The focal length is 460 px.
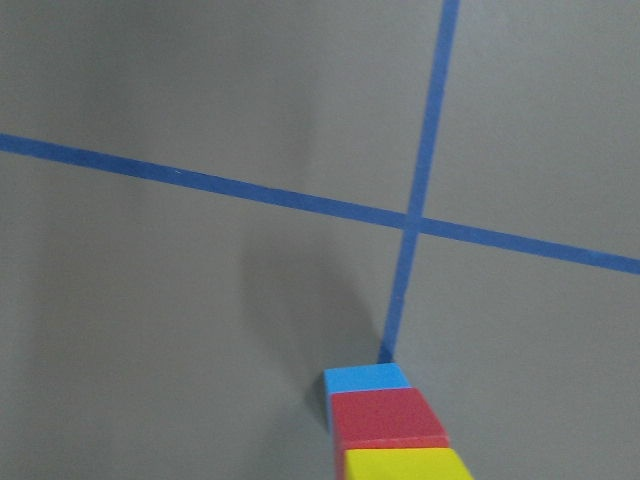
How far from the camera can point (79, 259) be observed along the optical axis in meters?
0.28

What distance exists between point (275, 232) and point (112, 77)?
13.1 cm

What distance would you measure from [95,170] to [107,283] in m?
0.07

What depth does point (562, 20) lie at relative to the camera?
0.29 m

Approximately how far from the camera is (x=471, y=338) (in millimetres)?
311

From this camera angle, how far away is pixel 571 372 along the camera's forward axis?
1.050 feet

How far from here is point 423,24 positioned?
0.28 metres

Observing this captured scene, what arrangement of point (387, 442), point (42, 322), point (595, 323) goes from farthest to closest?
point (595, 323), point (42, 322), point (387, 442)

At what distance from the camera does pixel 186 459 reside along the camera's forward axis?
304 millimetres

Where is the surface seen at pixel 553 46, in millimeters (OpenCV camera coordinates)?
(146, -122, 289)

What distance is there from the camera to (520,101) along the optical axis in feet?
0.96

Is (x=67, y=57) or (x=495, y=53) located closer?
(x=67, y=57)

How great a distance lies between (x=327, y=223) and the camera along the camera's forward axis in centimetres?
29.3

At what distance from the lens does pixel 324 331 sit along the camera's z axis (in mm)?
302

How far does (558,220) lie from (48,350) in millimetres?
336

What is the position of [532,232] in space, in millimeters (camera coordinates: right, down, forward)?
(139, -6, 304)

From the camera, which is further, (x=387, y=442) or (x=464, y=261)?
(x=464, y=261)

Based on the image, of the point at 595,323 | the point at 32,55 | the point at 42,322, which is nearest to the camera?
the point at 32,55

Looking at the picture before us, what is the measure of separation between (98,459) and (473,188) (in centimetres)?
29.9

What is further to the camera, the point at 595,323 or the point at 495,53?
the point at 595,323

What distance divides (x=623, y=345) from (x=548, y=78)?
0.621 ft

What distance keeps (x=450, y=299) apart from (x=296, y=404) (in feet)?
0.40

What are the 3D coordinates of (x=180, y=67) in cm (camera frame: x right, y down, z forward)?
(-8.2, -10.3, 27.3)
